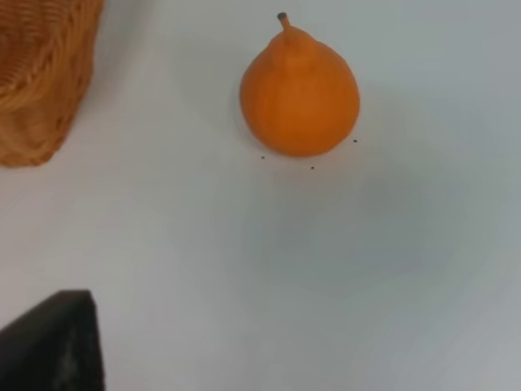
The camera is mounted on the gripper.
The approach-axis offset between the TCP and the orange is 32.9 cm.
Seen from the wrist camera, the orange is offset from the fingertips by 3.0 cm to the left.
